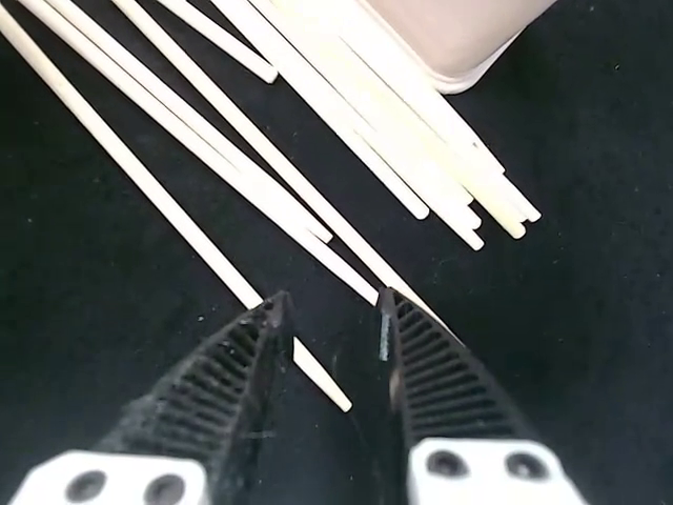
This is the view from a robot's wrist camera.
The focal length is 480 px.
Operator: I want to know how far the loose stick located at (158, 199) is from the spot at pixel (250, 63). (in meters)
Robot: approximately 0.060 m
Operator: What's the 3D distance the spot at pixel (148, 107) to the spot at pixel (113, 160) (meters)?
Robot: approximately 0.022 m
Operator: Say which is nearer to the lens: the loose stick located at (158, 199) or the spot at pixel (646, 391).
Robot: the loose stick located at (158, 199)
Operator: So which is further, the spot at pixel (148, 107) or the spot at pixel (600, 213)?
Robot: the spot at pixel (600, 213)
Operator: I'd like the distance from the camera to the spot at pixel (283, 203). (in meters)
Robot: approximately 0.171 m
